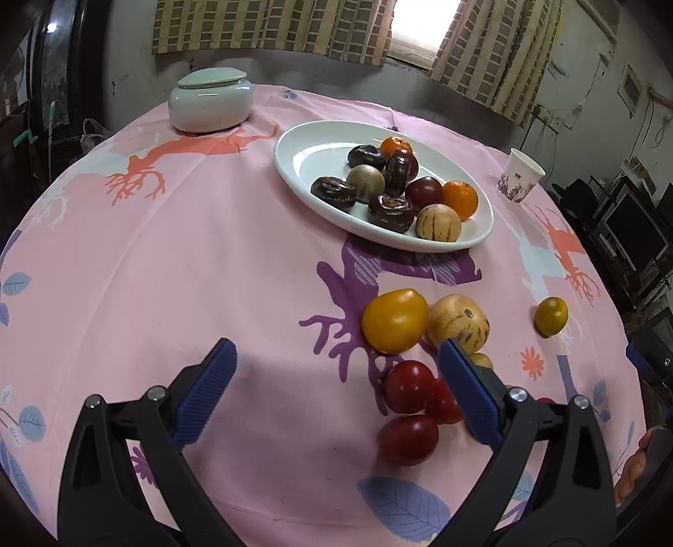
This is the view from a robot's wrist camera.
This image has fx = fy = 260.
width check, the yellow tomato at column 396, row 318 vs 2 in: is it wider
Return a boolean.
False

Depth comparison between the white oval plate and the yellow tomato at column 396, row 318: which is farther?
The white oval plate.

